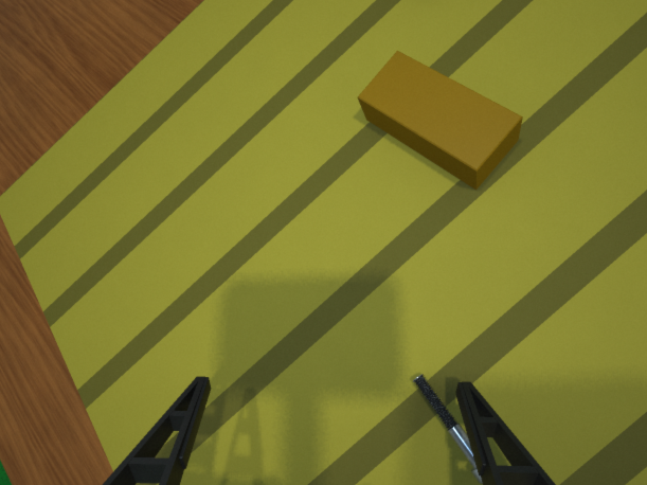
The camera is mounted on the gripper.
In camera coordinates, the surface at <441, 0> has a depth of 0.203 m.
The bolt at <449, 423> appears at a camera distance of 0.148 m.
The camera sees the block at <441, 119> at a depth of 0.166 m.
